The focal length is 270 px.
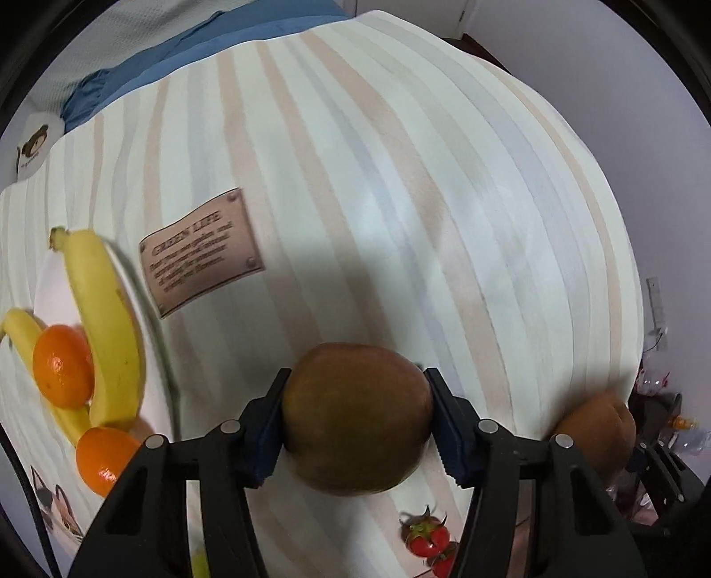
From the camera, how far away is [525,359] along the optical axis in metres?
0.11

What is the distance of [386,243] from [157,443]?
12.2 cm

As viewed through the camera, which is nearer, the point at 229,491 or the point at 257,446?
the point at 229,491

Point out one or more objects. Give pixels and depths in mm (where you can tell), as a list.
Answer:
- brown printed label (202, 258)
- white plate (53, 289)
- brown round fruit (356, 418): 81 mm

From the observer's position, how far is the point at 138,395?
0.10 meters

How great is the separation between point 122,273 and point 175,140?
8.7 centimetres

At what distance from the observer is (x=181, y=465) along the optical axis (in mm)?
61

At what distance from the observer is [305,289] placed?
0.12 metres

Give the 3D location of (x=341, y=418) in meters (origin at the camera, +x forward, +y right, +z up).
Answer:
(0.082, -0.004, -0.038)

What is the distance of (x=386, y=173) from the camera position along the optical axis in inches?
4.78

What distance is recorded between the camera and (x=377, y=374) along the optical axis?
88mm

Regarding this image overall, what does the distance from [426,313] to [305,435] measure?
2.80 inches

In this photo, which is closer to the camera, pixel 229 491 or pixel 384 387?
pixel 229 491

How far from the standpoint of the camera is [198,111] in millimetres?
123

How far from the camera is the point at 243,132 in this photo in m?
0.12

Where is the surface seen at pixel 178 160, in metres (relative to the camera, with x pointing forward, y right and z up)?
(0.119, -0.104, 0.082)

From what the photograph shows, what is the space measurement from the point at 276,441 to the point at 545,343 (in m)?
0.13

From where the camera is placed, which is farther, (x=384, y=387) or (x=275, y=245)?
(x=275, y=245)
